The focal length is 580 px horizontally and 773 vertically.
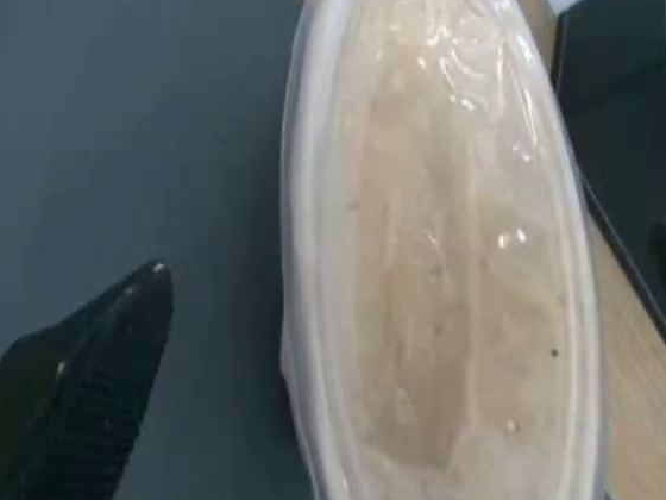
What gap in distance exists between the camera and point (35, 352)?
0.092m

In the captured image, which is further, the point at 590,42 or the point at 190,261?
the point at 590,42

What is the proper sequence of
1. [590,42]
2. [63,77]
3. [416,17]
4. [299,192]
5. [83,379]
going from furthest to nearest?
[590,42]
[416,17]
[63,77]
[299,192]
[83,379]

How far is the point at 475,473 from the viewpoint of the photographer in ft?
0.679

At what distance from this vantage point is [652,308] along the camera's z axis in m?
0.463

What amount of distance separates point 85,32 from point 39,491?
13.9 cm

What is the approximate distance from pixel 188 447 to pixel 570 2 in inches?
16.07

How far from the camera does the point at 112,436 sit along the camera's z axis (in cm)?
9.8

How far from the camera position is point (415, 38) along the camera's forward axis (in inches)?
9.05

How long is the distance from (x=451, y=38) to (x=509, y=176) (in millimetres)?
50

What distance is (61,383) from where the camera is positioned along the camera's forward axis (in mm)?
86

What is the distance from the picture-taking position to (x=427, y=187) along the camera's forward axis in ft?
0.795

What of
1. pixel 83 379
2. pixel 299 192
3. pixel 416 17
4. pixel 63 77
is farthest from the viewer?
pixel 416 17

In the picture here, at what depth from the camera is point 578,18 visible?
17.13 inches

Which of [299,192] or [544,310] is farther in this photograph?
[544,310]

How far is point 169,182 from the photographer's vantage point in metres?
0.197

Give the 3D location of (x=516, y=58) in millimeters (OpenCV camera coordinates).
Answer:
(79, -62, 244)

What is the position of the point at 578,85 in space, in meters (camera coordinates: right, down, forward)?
(0.172, -0.086, 0.394)

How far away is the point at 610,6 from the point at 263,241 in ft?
1.084

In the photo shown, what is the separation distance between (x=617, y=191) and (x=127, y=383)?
14.86 inches

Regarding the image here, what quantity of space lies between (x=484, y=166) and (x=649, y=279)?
10.83 inches

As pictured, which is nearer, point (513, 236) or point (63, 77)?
point (63, 77)

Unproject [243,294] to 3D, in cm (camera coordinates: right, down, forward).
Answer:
(-3.2, 1.2, 20.9)
